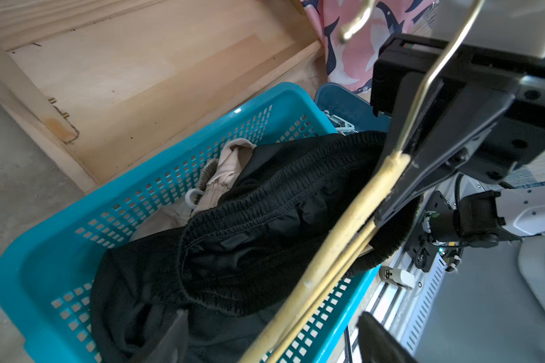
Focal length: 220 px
Query: Relative to the hand, does the teal basket near <44, 274> fall on the left or right?
Result: left
Query: how far forward must the claw go to be level with the teal basket near <44, 274>
In cm, please. Digits only.
Result: 5.5
